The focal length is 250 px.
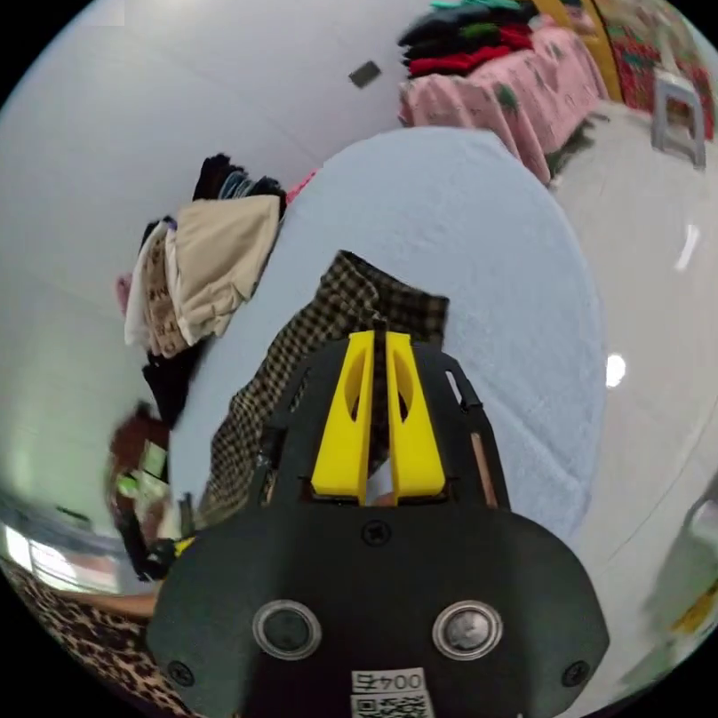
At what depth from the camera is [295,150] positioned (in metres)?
1.103

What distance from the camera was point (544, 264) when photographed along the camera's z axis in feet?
0.764

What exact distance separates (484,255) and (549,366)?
0.561 feet

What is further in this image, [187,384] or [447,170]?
[187,384]

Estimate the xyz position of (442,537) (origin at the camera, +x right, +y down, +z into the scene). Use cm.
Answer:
(1.8, 4.0, 4.5)

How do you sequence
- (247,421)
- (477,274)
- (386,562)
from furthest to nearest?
(247,421)
(477,274)
(386,562)

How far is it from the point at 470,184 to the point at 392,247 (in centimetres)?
18.1

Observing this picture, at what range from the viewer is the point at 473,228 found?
310mm

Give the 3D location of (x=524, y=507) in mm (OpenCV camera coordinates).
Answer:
(159, 149, 184)

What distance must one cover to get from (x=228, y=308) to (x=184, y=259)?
26.5 centimetres

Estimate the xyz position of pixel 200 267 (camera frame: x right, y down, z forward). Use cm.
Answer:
(-60.0, -33.4, 79.0)

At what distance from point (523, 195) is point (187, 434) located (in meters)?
1.362

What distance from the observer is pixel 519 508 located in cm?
18.6

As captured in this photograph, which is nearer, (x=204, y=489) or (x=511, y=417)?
(x=511, y=417)

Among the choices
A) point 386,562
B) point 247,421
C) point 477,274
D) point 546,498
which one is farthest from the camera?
point 247,421

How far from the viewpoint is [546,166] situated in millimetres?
949

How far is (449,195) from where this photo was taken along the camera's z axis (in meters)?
0.357

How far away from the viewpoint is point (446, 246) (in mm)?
334

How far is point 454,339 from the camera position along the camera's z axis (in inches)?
11.38

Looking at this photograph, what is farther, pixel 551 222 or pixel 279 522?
pixel 551 222

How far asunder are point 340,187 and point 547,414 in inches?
30.45

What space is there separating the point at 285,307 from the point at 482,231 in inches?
18.69

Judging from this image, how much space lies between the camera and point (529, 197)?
0.856ft
